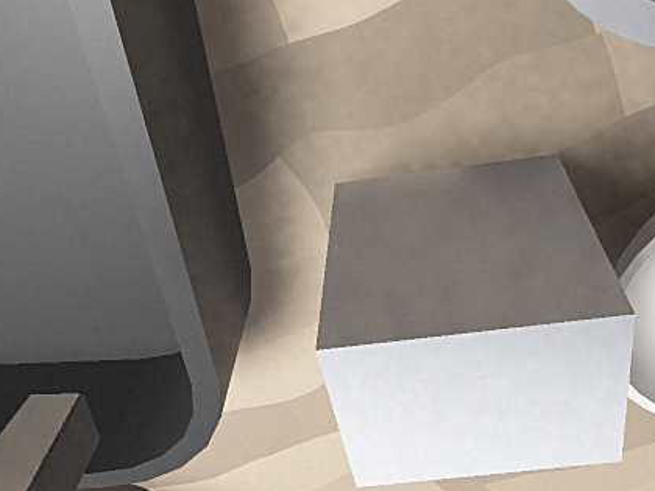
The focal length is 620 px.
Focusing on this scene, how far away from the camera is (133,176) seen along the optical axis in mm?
124

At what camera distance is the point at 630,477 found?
0.250 meters

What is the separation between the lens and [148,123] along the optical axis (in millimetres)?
118

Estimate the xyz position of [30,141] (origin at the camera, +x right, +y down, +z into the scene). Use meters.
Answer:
(-0.077, -0.028, 0.169)

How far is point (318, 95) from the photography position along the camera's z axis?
0.518 ft

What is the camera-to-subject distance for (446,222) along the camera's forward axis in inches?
5.85

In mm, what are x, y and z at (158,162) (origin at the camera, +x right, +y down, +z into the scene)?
(-32, -16, 122)

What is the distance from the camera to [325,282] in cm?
14.0

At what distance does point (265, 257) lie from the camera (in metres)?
0.192

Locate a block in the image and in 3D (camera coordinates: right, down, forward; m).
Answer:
(471,324), at (0.028, 0.015, 0.120)

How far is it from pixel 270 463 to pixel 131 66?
0.187 meters

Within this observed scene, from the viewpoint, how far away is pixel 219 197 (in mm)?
162
